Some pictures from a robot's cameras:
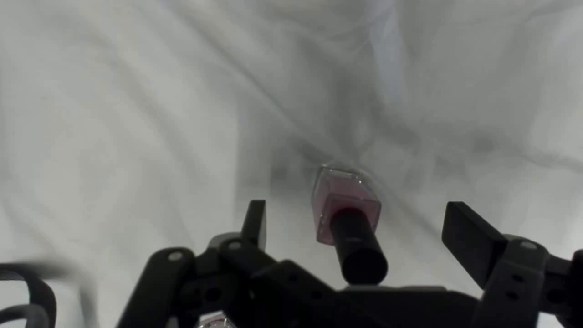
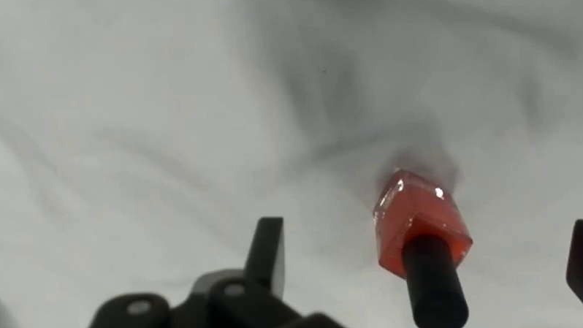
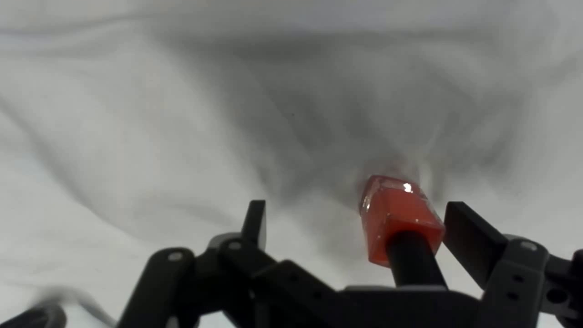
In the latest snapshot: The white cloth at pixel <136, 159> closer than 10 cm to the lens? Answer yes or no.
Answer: No
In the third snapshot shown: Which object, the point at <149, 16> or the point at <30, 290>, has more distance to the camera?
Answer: The point at <30, 290>
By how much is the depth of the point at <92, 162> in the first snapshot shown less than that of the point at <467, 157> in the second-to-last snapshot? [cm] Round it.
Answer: 3 cm
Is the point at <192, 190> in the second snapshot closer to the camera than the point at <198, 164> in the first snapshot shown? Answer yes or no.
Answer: No
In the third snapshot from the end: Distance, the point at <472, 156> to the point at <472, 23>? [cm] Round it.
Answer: 7 cm
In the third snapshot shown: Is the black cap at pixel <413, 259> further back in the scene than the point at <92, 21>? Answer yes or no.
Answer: No
